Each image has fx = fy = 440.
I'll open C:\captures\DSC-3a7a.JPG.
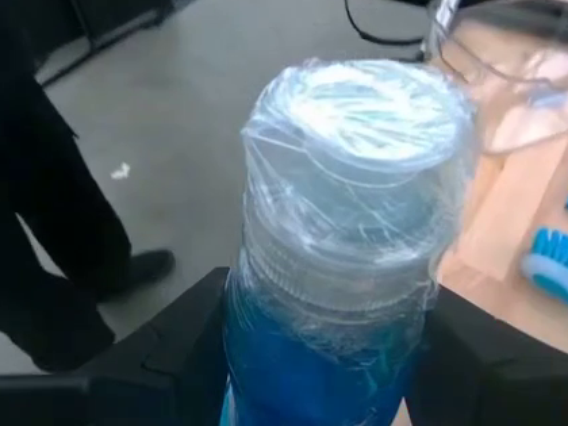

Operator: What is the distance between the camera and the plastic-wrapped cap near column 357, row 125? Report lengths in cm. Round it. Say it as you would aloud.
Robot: Seven centimetres.
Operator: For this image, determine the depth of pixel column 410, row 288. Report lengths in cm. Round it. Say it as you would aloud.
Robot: Eight centimetres.
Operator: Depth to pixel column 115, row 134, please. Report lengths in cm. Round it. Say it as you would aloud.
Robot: One hundred eighty-two centimetres.
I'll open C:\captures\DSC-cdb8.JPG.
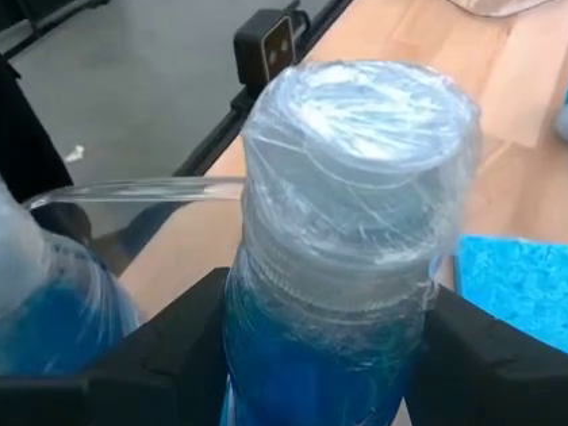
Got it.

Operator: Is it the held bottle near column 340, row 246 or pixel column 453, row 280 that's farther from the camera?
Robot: Pixel column 453, row 280.
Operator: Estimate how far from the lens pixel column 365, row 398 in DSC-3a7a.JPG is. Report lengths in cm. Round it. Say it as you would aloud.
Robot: Eight centimetres.
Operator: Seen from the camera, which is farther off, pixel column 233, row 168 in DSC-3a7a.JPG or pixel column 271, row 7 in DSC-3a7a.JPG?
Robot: Pixel column 271, row 7 in DSC-3a7a.JPG.
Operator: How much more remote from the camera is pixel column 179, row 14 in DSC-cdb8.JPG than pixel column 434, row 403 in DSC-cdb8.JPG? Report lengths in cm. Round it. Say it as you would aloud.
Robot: One hundred ninety-nine centimetres.
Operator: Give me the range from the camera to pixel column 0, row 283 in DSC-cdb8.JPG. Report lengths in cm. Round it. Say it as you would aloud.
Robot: Nine centimetres.
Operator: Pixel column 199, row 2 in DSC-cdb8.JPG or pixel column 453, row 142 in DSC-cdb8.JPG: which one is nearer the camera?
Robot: Pixel column 453, row 142 in DSC-cdb8.JPG.
